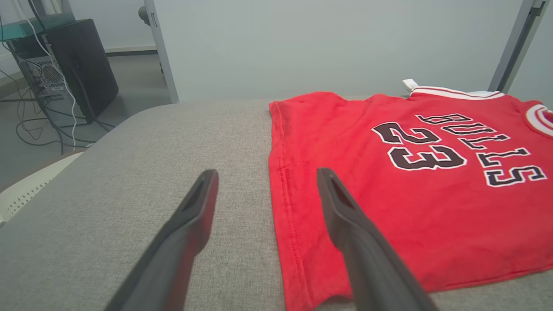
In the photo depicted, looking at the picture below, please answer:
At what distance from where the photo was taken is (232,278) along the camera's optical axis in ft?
0.621

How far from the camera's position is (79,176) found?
31.2cm

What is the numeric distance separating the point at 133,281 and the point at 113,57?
307.7cm

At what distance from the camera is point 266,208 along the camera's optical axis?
0.238 meters

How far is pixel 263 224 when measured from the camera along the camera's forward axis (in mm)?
225

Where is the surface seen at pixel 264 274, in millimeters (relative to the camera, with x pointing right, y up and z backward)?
(-10, -92, -190)

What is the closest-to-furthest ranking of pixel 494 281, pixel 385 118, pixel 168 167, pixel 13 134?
1. pixel 494 281
2. pixel 168 167
3. pixel 385 118
4. pixel 13 134

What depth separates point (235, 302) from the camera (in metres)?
0.177

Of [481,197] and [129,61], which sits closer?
[481,197]

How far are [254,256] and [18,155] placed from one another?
1.444 metres

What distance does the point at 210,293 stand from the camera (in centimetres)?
18.2

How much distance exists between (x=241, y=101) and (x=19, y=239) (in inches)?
14.56

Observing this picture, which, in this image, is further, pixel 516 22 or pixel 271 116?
pixel 516 22

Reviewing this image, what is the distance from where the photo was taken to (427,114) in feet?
1.196

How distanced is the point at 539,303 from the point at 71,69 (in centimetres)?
147.6

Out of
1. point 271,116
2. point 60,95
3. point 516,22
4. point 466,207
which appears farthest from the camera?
point 60,95

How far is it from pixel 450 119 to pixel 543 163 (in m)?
0.113

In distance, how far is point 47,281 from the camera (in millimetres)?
196

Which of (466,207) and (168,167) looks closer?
(466,207)

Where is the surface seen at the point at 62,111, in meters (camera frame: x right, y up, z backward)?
(-1.011, 0.209, -1.114)

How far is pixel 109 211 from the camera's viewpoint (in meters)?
0.250

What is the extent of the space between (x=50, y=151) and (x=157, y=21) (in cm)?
87.3

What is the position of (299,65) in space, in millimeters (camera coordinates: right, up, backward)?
(66, 263, -729)
